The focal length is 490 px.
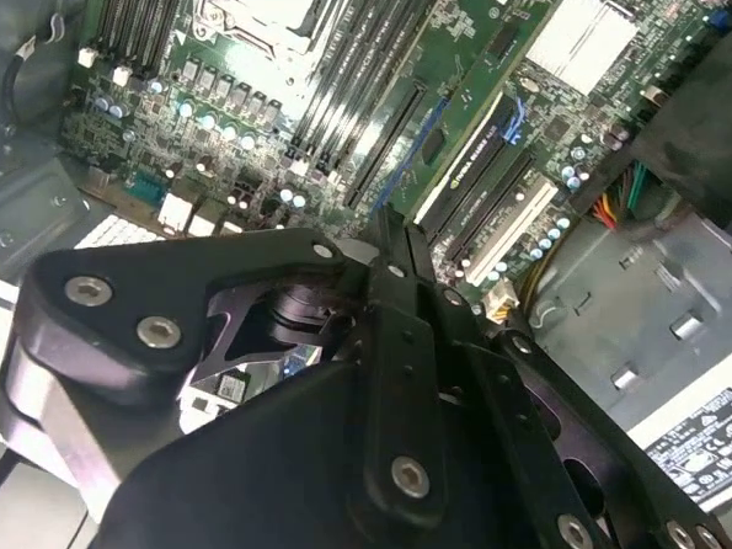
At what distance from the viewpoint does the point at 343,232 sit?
1.118ft

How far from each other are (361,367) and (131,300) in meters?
0.04

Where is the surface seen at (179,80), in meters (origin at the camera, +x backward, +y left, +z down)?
(-0.288, 0.113, -0.117)

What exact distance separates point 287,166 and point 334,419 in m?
0.26

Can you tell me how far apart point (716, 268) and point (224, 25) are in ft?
0.91

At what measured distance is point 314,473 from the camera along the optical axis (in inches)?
2.67

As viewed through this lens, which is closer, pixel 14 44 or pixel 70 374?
pixel 70 374

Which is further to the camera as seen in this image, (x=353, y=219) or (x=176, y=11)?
(x=353, y=219)

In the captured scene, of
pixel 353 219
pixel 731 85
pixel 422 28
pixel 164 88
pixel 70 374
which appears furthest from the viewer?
pixel 353 219

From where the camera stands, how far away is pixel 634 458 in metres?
0.10

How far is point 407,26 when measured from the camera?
26.5cm

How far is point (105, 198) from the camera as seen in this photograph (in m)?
0.30

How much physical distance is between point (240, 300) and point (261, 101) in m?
0.22

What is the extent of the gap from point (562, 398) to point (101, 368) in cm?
9.3

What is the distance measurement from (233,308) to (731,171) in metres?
0.22

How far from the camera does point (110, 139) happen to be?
310 millimetres

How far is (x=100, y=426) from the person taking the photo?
67 millimetres

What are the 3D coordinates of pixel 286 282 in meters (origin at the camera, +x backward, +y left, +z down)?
(-0.106, 0.017, 0.002)

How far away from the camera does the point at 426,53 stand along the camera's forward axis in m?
0.27

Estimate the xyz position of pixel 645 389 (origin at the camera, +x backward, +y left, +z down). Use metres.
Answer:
(-0.229, -0.131, 0.054)

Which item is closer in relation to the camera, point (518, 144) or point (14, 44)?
point (14, 44)

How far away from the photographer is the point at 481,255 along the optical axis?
0.34 metres

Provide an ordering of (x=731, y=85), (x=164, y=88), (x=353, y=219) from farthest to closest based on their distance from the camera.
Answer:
1. (x=353, y=219)
2. (x=164, y=88)
3. (x=731, y=85)
